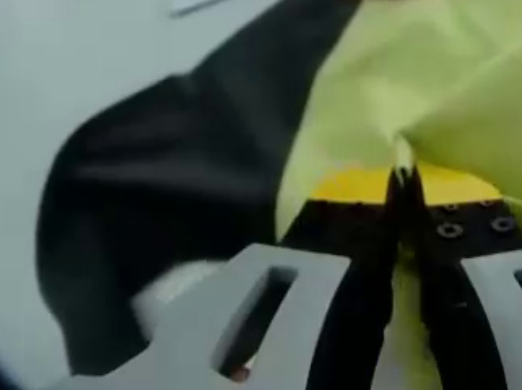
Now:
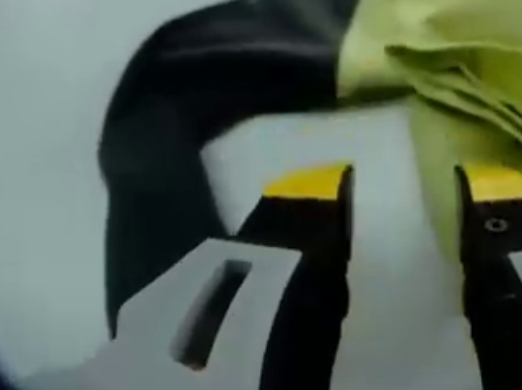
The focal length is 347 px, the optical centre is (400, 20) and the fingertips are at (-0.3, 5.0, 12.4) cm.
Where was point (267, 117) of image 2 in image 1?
[200, 263]
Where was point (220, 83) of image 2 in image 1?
[141, 216]
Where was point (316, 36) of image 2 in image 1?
[255, 142]
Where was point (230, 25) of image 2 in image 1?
[156, 122]
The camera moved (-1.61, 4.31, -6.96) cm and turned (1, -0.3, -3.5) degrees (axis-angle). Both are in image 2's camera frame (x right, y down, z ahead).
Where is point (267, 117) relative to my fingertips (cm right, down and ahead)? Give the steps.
Same point in image 1: (200, 263)
Lens distortion: too large to triangulate
Estimated depth ≈ 16.8 cm
Right of the camera ≈ -7.0 cm
Down from the camera ≈ 5.1 cm
Offset = (right, down, depth) − fingertips = (-7.0, 5.1, 16.8) − (-0.3, 5.0, 12.4) = (-6.7, 0.1, 4.4) cm
Between the fingers? no
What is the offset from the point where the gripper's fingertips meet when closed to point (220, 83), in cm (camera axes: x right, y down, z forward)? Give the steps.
Same point in image 1: (141, 216)
Lens distortion: too large to triangulate
Estimated depth ≈ 16.6 cm
Right of the camera ≈ -9.7 cm
Down from the camera ≈ 3.4 cm
Offset = (right, down, depth) − fingertips = (-9.7, 3.4, 16.6) − (-0.3, 5.0, 12.4) = (-9.4, -1.6, 4.2) cm
Between the fingers? no
